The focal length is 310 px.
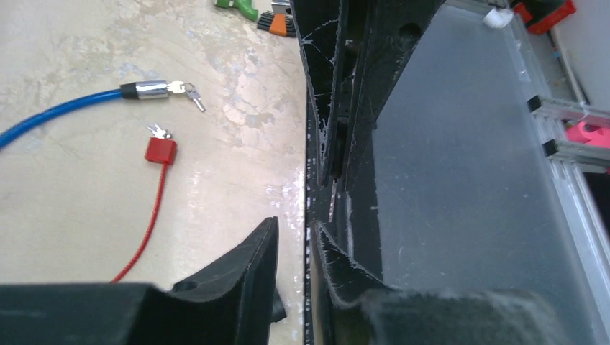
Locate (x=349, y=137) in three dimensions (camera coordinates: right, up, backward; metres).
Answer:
(0.017, 0.016, -0.132)

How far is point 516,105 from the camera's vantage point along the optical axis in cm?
68.0

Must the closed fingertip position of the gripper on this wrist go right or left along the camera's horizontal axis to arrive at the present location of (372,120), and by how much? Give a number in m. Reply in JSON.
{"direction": "right", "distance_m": 0.033}

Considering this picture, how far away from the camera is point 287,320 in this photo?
1.262 ft

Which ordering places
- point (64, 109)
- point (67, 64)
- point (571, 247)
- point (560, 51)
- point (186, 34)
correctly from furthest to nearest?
point (560, 51) > point (571, 247) > point (186, 34) > point (67, 64) > point (64, 109)

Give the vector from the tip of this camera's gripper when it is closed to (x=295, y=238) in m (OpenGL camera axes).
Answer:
(-0.012, -0.064, -0.281)

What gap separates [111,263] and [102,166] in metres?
0.127

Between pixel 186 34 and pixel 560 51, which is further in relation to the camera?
pixel 560 51

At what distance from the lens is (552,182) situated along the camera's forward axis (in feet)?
2.003

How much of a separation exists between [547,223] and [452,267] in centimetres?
24.1

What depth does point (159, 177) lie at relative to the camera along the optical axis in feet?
1.353

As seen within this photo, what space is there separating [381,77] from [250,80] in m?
0.440

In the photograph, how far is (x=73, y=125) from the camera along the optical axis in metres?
0.408

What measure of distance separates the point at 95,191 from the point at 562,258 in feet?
2.435

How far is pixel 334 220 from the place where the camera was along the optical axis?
451 millimetres

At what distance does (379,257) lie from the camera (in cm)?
44.5

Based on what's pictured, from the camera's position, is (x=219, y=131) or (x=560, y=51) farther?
(x=560, y=51)

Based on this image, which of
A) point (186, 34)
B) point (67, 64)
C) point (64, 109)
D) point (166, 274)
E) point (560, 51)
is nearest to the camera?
point (166, 274)

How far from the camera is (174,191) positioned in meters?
0.410

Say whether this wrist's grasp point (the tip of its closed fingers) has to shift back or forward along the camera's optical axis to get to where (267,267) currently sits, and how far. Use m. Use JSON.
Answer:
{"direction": "back", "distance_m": 0.034}

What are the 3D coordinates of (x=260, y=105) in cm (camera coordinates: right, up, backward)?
(-8.0, 11.4, -50.3)

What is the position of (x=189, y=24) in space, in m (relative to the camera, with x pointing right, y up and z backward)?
(-0.208, 0.261, -0.530)

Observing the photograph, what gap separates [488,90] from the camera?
26.44 inches

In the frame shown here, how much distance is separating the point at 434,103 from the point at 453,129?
0.065 metres

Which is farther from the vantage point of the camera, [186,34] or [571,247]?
[571,247]

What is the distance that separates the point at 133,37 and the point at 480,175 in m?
0.640

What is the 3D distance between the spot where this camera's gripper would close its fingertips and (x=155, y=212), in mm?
308
